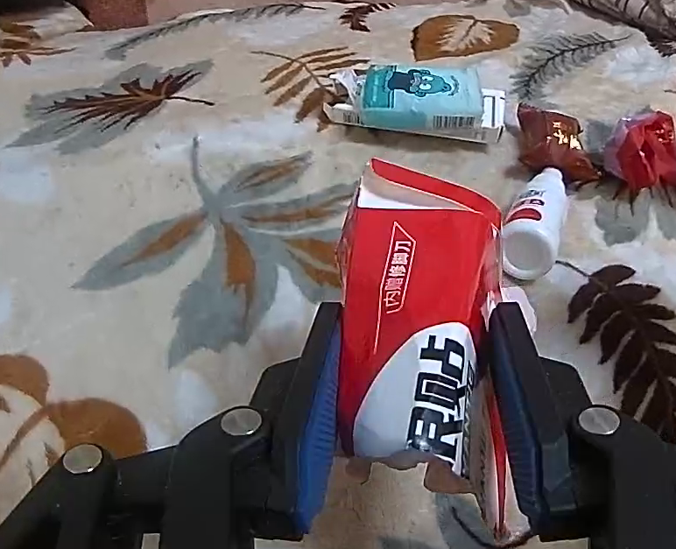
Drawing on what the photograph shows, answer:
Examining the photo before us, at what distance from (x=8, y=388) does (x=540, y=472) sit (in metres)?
0.201

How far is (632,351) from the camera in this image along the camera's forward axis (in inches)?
8.34

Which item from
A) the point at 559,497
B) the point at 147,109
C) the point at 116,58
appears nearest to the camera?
the point at 559,497

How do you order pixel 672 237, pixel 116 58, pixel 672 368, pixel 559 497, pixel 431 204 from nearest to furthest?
1. pixel 559 497
2. pixel 431 204
3. pixel 672 368
4. pixel 672 237
5. pixel 116 58

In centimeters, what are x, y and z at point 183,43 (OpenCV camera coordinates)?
(-14.9, -20.5, 45.2)

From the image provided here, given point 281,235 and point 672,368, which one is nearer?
point 672,368

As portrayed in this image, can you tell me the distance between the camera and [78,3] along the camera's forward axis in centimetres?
52.2

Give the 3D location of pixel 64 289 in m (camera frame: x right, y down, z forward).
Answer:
(-0.128, 0.012, 0.230)

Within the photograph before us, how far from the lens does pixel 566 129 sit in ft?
1.021

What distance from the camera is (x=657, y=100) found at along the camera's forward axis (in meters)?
0.388

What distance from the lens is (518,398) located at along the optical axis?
3.31 inches

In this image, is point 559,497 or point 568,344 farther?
point 568,344

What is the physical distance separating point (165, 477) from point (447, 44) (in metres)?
0.485

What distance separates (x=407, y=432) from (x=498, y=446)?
2.0 cm

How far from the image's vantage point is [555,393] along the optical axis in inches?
3.29

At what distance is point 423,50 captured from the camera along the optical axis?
0.459 meters

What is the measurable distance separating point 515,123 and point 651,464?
1.128 feet

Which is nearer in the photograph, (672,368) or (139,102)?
(672,368)

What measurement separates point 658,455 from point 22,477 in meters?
0.190

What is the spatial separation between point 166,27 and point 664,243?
49.2 centimetres

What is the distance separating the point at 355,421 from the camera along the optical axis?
0.099 m

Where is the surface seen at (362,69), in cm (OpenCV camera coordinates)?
(1.7, -16.6, 41.6)

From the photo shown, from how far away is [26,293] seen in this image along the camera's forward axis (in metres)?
0.225
